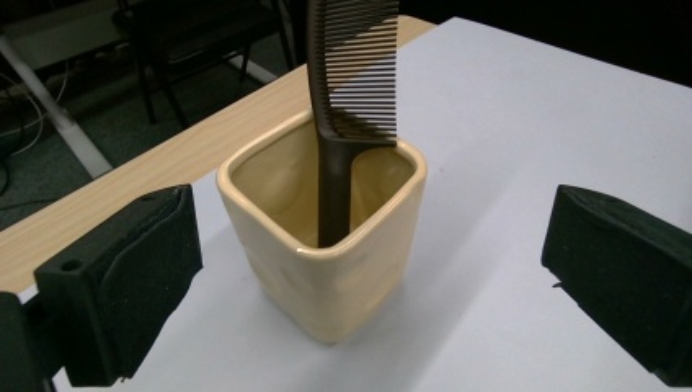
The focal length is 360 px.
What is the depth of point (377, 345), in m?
0.222
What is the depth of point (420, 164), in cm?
17.1
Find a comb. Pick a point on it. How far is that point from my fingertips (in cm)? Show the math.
Where the fingertips would meet: at (377, 202), depth ≈ 11.2 cm
Comb: at (354, 74), depth ≈ 18.1 cm
Forward = object depth - fingertip depth = 18.1 - 11.2 = 6.9 cm
Right of the fingertips ≈ -0.5 cm
Down from the fingertips ≈ -6.4 cm
Total distance = √(forward² + right² + down²) = √(6.9² + (-0.5)² + (-6.4)²) = 9.4 cm
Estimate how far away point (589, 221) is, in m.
0.078
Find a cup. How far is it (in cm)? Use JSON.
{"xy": [327, 270], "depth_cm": 14.5}
